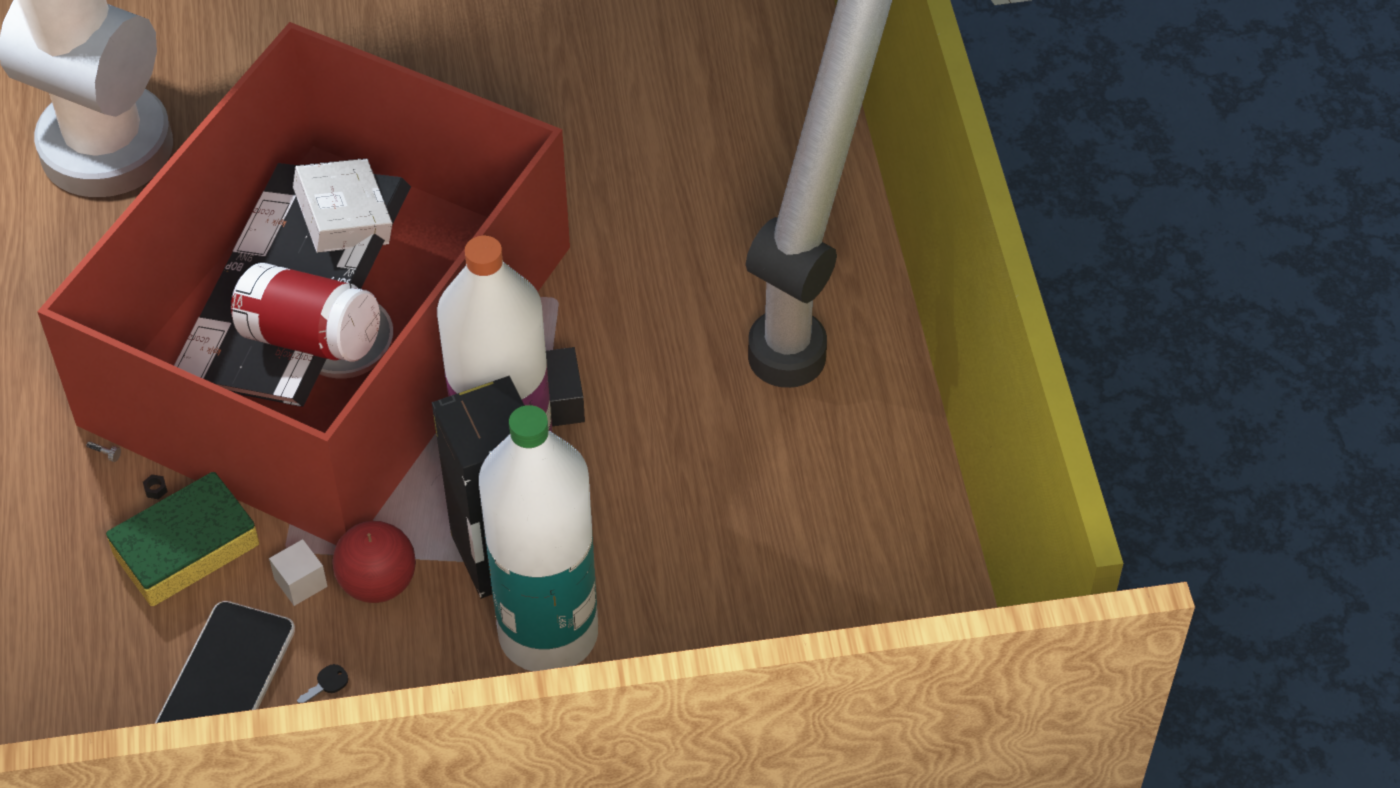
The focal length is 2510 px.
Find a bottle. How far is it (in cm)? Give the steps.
Pixel: (540, 545)
Endpoints: (487, 543), (591, 530)
Size in the image = √((591 − 487)² + (543 − 530)²) = 105 px
Physical size ≈ 8.5 cm
Distance = focal length × physical size / size in the image = 2510 × 8.5 / 105 = 203.2 cm
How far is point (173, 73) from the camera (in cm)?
259.5
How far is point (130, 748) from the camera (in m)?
1.599
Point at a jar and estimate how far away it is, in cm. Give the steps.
Pixel: (305, 312)
Endpoints: (233, 294), (377, 330)
Size in the image = √((377 − 233)² + (330 − 294)²) = 148 px
Physical size ≈ 13.3 cm
Distance = focal length × physical size / size in the image = 2510 × 13.3 / 148 = 225.6 cm
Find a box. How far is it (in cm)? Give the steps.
Pixel: (341, 204)
Endpoints: (302, 209), (382, 200)
Size in the image = √((382 − 302)² + (209 − 200)²) = 81 px
Physical size ≈ 7.4 cm
Distance = focal length × physical size / size in the image = 2510 × 7.4 / 81 = 229.3 cm
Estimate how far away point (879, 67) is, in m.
2.445
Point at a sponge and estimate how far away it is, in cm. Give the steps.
Pixel: (182, 538)
Endpoints: (125, 571), (240, 504)
Size in the image = √((240 − 125)² + (571 − 504)²) = 133 px
Physical size ≈ 11.6 cm
Distance = focal length × physical size / size in the image = 2510 × 11.6 / 133 = 218.9 cm
